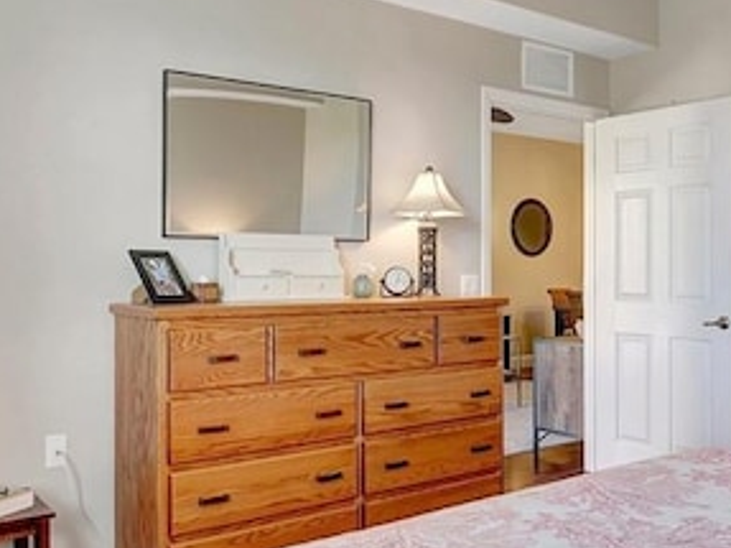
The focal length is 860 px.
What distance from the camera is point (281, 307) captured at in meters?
2.99

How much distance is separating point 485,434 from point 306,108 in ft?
5.09

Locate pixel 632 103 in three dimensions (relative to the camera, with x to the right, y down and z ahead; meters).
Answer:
(1.48, -0.94, 4.67)

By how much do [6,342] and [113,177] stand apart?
0.69 m

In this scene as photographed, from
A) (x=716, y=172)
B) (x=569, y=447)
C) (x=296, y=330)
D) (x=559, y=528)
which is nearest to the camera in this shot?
(x=559, y=528)

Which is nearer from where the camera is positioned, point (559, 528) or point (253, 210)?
point (559, 528)

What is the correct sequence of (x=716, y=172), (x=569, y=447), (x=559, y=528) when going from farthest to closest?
(x=569, y=447), (x=716, y=172), (x=559, y=528)

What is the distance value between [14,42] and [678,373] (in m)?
3.22

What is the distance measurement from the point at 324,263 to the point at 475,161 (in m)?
1.07

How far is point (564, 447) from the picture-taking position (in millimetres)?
5688

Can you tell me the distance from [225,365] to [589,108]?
9.03 feet

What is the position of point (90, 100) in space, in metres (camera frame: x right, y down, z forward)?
(-0.95, -0.60, 3.15)

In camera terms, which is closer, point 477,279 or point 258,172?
point 258,172

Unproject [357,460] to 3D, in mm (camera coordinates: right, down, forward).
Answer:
(-22, 697, 3171)

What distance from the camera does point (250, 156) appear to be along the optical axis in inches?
137

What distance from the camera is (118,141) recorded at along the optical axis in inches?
126

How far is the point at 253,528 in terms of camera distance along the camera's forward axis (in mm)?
2919

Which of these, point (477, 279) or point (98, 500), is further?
point (477, 279)

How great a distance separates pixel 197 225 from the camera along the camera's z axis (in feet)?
11.0

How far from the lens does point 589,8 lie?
13.7ft

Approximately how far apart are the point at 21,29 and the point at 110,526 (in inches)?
69.1

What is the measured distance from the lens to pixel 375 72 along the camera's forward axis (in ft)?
12.7

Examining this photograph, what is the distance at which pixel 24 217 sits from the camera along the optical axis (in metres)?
3.03
